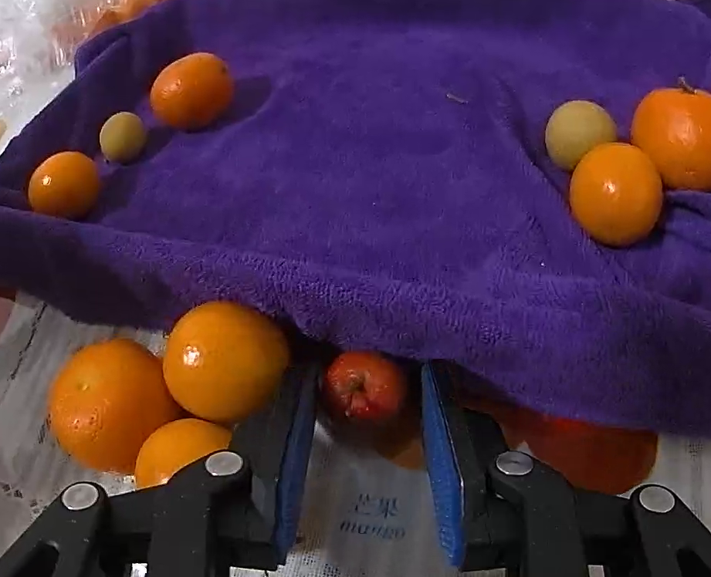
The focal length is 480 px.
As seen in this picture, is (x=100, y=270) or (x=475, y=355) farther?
(x=100, y=270)

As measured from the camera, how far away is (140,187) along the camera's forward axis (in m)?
0.194

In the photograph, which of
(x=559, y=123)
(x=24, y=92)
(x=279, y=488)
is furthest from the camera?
(x=24, y=92)

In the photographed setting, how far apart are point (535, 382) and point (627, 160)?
75mm

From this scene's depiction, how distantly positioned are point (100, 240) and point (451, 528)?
0.403 ft

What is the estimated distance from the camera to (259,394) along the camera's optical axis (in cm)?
11.1

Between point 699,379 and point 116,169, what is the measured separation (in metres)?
0.241

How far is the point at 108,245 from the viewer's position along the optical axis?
0.423ft

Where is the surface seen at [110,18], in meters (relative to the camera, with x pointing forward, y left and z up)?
(0.304, 0.203, 0.216)

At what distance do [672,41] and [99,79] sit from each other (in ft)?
1.005

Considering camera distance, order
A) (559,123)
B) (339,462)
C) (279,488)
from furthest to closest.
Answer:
(559,123) > (339,462) > (279,488)

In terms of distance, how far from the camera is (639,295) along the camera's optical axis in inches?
3.33

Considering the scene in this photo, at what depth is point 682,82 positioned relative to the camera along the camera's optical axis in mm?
125

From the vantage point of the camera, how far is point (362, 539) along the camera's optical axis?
0.356ft

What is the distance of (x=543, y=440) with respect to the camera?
11.4 centimetres

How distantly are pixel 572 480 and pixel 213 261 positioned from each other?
4.26 inches

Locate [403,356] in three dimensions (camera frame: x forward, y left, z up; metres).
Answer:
(0.114, -0.011, -0.017)

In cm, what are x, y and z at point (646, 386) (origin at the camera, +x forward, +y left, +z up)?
(8.9, -6.4, -2.3)

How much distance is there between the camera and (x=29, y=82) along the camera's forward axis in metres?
0.292

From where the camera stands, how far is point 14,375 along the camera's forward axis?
151 millimetres

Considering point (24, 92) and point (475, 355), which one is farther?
point (24, 92)

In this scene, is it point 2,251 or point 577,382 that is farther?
point 2,251

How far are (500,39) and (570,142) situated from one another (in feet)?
0.344
